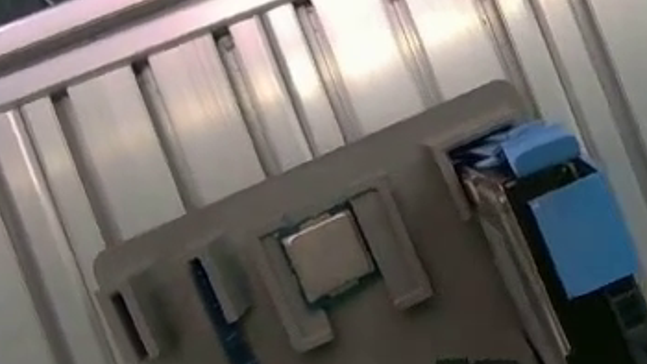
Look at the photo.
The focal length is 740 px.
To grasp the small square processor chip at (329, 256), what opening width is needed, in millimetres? 32 millimetres
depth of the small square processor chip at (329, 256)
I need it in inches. 12.5 inches
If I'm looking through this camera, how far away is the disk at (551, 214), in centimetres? 17.9 centimetres
